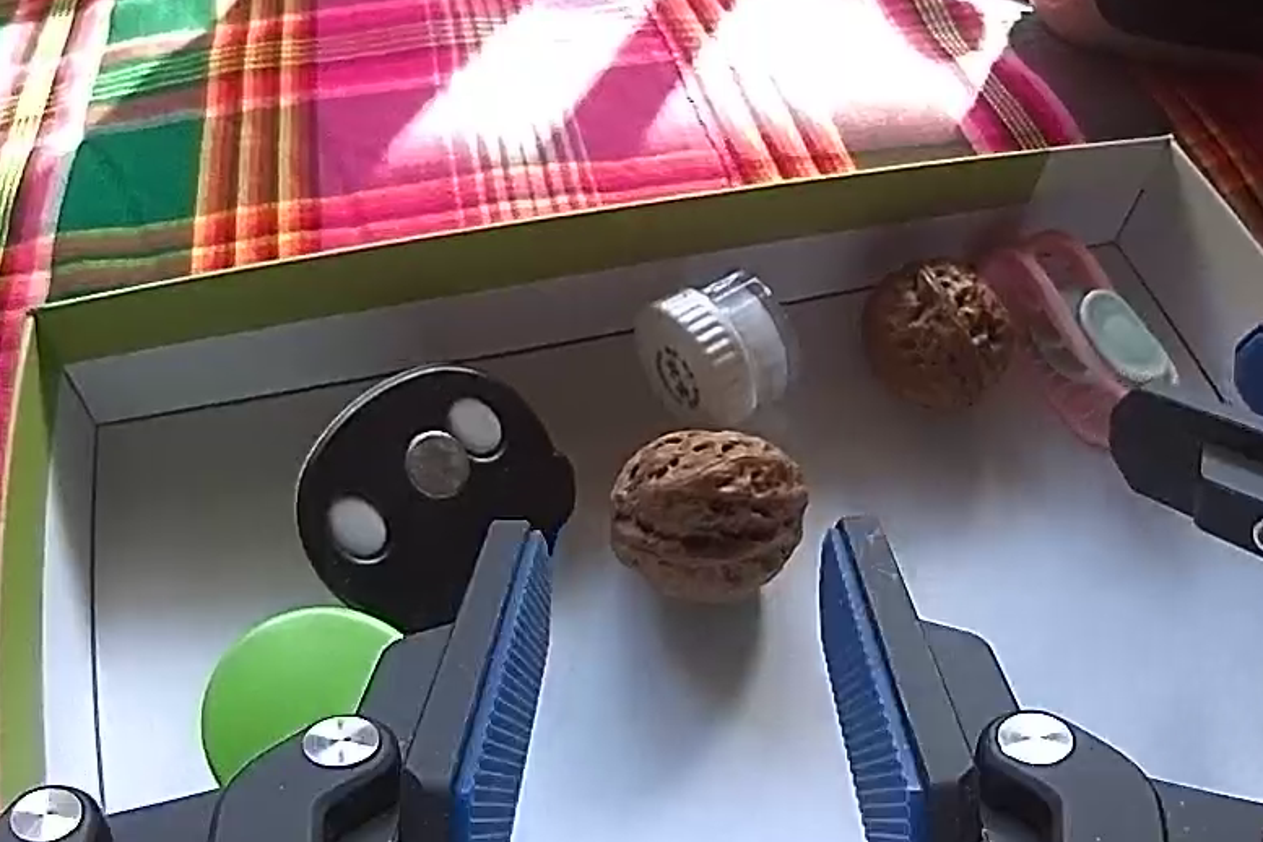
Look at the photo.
Input: The walnut near column 704, row 506 — how wide is it in reality (centimeters)? Number only.
Output: 3.1
Input: What's the distance from my viewpoint to the walnut near column 704, row 506 (centimeters)? Number only.
Output: 15.0
